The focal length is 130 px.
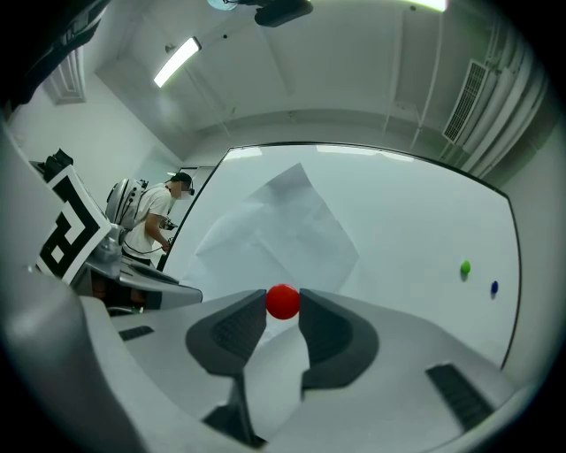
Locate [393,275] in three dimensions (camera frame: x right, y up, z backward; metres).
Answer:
(0.198, -0.092, -0.192)

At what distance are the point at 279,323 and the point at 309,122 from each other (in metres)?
2.392

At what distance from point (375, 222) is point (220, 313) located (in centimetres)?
28.9

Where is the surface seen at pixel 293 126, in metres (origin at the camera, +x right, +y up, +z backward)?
(0.157, 1.565, -1.835)

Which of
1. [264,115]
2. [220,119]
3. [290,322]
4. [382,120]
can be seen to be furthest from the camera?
[220,119]

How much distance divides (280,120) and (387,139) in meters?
1.625

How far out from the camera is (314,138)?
63.34 inches

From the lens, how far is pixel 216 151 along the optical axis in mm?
2246

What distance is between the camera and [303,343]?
0.194 metres

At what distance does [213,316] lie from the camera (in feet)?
0.196

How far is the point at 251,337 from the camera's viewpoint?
0.083 m

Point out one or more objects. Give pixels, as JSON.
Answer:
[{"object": "person", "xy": [152, 205]}]

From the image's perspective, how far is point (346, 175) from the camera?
12.00 inches

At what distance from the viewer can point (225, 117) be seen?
203.9 centimetres

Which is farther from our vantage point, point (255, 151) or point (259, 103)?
point (259, 103)

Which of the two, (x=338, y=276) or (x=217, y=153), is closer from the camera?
(x=338, y=276)

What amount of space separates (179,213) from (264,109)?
2247mm

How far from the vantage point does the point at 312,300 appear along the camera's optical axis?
0.290ft
